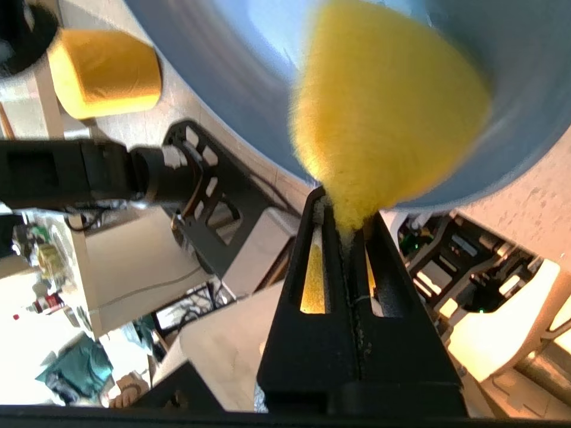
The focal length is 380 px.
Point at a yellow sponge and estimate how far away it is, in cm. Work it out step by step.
Pixel: (104, 64)
Opposite edges: (99, 30), (111, 114)
Apparent size = √((111 − 99)² + (114 − 30)²) = 85 px
Real size ≈ 39.5 cm
Depth = focal length × real size ÷ apparent size = 380 × 39.5 ÷ 85 = 176.6 cm
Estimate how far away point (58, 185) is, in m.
0.396
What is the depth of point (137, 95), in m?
2.008
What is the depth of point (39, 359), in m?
3.358
